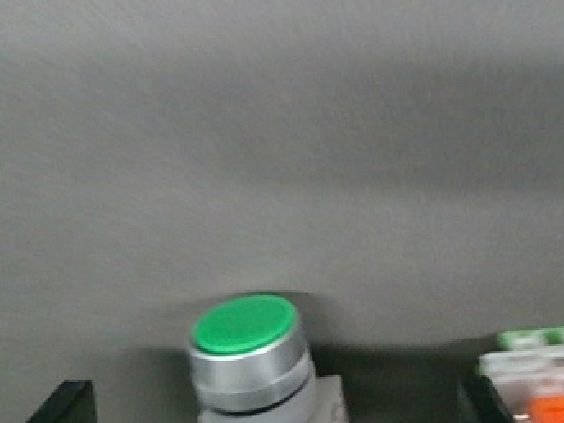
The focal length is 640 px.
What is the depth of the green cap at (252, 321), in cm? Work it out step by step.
True size ≈ 2.4 cm
Opposite edges: (194, 341), (294, 307)
Apparent size = sqrt((294 - 194)^2 + (341 - 307)^2) = 106 px
Depth = focal length * true size / apparent size = 640 * 2.4 / 106 = 14.5 cm
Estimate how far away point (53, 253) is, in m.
0.157
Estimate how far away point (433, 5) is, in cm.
13.5
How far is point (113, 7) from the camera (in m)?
0.139
